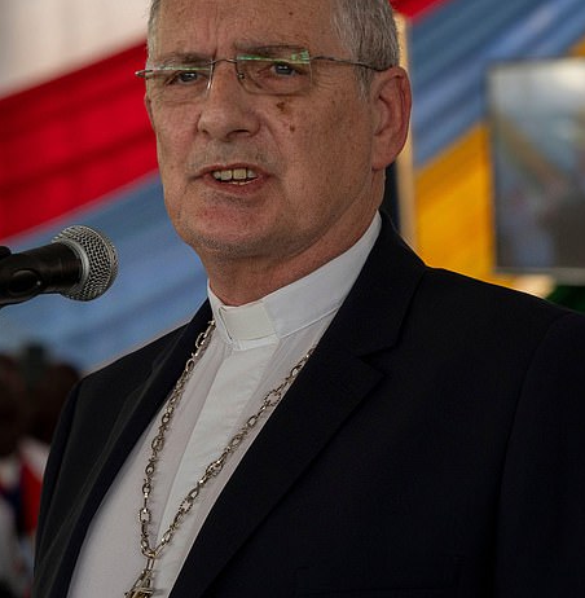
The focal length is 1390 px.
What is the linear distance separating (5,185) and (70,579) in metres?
3.35

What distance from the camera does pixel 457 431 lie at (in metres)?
1.41

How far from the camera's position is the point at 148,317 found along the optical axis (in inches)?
189

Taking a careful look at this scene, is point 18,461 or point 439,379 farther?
point 18,461

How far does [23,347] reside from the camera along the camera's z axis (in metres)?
4.80

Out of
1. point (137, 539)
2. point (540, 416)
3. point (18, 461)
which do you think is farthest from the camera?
point (18, 461)

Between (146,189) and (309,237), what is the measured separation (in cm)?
324

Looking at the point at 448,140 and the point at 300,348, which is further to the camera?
the point at 448,140

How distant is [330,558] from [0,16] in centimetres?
379

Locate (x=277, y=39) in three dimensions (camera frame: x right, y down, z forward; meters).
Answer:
(-0.02, -0.30, 1.59)

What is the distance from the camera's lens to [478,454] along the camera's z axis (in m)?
1.38

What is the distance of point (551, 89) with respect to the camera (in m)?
4.53

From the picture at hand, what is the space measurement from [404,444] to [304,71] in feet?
1.52

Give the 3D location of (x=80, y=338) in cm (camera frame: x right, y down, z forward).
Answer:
(-73, 14, 483)

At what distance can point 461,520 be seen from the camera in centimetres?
136

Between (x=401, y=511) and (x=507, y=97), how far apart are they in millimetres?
3363

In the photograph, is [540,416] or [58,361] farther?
[58,361]

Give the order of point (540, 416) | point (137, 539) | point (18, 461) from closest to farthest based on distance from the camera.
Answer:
point (540, 416) < point (137, 539) < point (18, 461)

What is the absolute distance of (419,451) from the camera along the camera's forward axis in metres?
1.41

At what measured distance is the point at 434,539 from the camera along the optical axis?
1365 mm

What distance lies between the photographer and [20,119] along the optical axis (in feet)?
15.8

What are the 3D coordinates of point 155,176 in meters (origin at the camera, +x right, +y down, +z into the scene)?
(-0.47, -0.42, 4.81)

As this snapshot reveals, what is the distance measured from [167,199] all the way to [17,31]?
337cm
